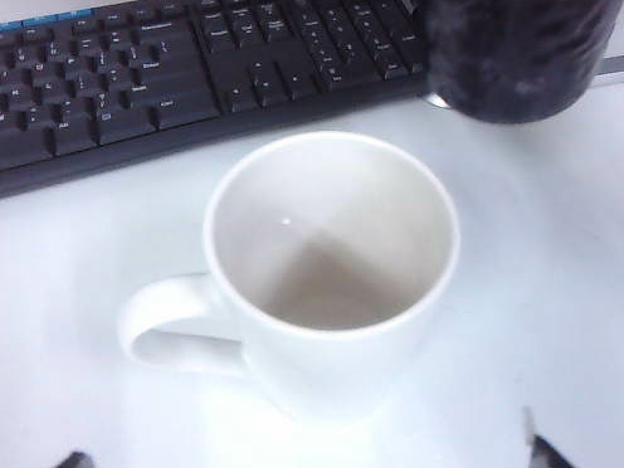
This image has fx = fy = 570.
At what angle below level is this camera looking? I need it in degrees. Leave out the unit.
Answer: 57
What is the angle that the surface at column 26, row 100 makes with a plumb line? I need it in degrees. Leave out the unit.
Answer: 89
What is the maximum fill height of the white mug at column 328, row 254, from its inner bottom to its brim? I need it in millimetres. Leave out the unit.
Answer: 114
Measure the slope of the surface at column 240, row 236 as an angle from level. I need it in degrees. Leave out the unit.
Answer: 84
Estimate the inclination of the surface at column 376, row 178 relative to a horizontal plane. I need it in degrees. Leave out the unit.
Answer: 80
